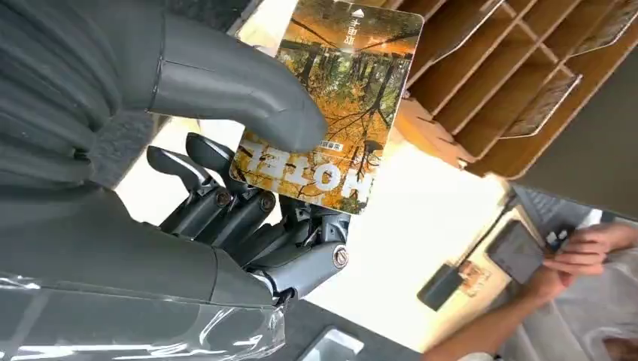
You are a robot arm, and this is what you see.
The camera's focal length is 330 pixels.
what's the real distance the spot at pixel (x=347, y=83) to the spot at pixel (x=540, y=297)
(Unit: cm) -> 67.4 centimetres
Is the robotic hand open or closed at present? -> The hand is closed around a card.
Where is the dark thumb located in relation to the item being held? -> On top of the card
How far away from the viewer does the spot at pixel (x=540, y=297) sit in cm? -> 60.1 centimetres
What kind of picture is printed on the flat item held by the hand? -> An autumn forest scene
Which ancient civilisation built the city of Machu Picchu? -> The Inca civilisation
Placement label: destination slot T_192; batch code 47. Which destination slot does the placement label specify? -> T_192
